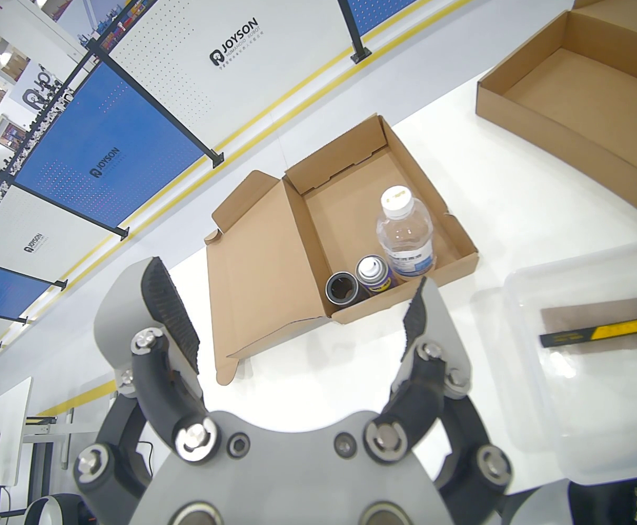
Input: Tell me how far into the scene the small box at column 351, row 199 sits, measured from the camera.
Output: About 507 millimetres
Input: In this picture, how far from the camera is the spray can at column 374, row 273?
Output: About 327 millimetres
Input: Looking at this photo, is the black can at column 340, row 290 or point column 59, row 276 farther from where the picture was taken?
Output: Point column 59, row 276
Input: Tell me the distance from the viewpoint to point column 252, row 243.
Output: About 522 millimetres
